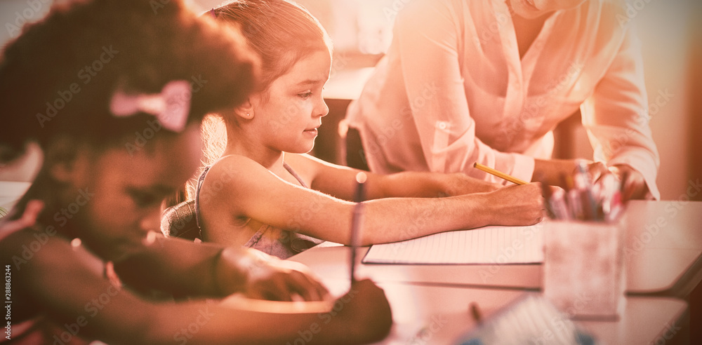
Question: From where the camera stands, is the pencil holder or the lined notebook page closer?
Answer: pencil holder

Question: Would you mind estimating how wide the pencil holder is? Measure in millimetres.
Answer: 77

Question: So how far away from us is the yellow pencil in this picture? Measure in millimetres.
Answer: 854

